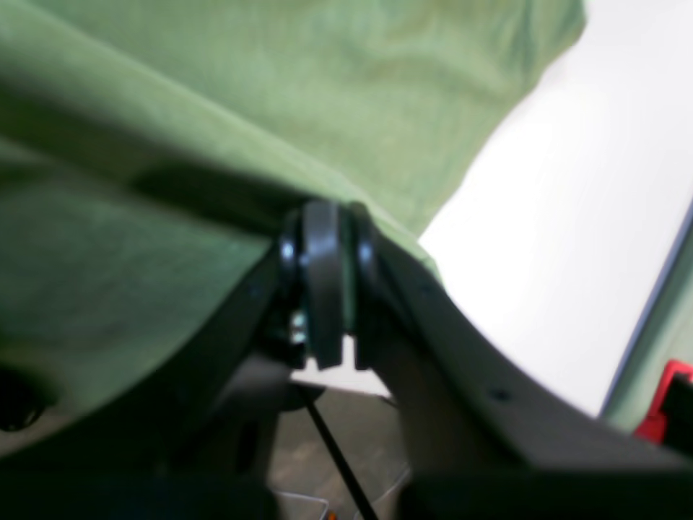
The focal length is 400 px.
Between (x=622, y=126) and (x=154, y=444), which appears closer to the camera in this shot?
(x=154, y=444)

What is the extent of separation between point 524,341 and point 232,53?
179 millimetres

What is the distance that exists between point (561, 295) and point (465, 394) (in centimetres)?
17.2

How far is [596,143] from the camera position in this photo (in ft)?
0.623

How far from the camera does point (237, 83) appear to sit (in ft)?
0.400

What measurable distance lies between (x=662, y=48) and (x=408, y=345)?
22.1 centimetres

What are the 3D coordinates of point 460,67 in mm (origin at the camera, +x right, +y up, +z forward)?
(42, 70, 144)

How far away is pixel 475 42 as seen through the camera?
0.145 m

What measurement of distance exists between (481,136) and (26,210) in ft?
0.495

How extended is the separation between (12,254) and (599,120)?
0.235 m

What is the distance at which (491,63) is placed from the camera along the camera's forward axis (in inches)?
5.83

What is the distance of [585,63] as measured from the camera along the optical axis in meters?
0.178

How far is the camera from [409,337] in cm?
7.4

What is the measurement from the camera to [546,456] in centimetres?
4.7

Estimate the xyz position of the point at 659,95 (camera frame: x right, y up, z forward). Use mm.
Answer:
(158, 83, 200)

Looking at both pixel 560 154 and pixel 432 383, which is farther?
pixel 560 154

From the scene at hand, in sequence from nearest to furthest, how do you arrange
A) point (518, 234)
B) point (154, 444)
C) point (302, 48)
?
point (154, 444), point (302, 48), point (518, 234)

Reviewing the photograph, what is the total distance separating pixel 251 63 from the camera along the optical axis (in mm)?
122

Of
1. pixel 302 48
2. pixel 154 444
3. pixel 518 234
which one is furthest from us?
pixel 518 234

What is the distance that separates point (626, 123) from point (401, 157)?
130 mm

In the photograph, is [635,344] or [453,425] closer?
[453,425]

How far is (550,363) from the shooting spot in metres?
0.210

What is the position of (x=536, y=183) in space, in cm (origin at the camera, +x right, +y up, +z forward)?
(8.6, 3.5, 18.1)
